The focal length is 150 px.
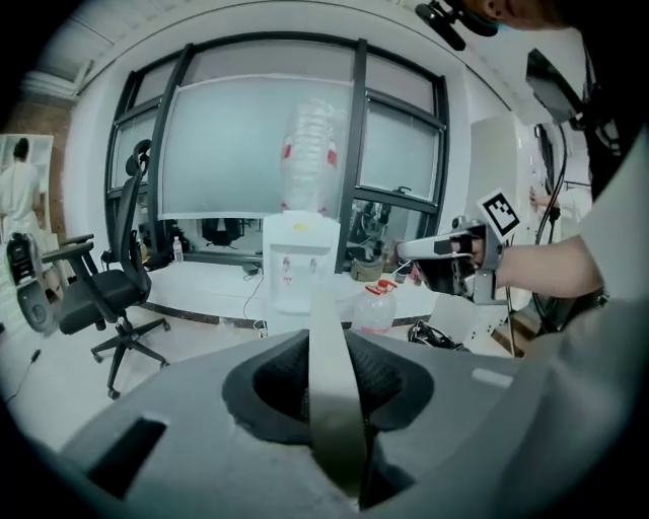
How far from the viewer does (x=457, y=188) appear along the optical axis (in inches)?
39.89

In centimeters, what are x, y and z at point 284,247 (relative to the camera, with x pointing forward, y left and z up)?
(58.8, 16.0, 3.2)

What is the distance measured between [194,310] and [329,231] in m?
1.182

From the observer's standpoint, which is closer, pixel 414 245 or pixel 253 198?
pixel 414 245

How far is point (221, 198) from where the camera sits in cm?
103.0

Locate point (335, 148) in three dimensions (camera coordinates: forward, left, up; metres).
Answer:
(0.552, -0.041, 0.442)

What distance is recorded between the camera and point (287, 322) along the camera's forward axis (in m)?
0.705

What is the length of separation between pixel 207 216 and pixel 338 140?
1.141 m

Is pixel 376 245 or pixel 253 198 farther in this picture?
pixel 376 245

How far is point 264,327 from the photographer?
3.326 ft

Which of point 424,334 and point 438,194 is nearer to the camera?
point 424,334

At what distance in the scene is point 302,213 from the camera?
0.584 meters

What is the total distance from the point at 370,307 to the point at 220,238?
129.8 cm

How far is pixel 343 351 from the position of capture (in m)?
0.087

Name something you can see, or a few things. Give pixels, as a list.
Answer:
- handle (328, 334)

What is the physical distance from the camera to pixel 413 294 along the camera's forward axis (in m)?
1.155

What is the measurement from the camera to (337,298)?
3.443 feet

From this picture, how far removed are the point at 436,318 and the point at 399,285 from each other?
55.7 cm
